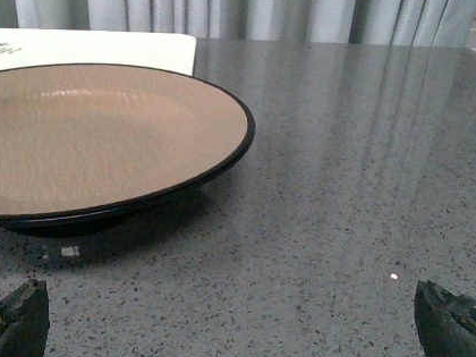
* **the plate at x=50, y=136 offset left or right of the gripper (m; positive means left):** 0.101
* **forward reach from the jaw tips to the plate at x=50, y=136 (m):** 0.209
